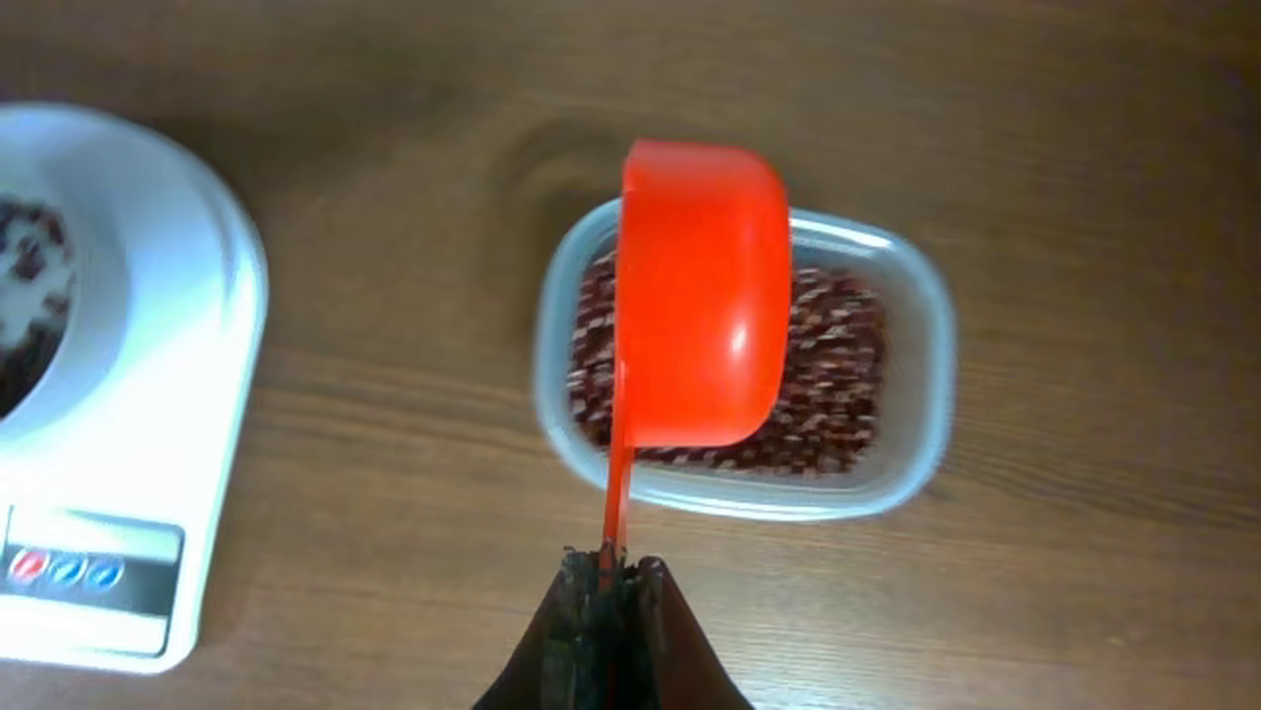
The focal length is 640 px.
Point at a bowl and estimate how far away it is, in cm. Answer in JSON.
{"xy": [838, 243], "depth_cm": 26.3}
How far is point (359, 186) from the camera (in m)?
0.311
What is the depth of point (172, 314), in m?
0.256
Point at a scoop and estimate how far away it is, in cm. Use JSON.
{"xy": [702, 235], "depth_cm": 9.8}
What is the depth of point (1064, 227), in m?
0.355
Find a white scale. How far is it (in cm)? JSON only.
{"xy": [121, 432], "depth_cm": 25.1}
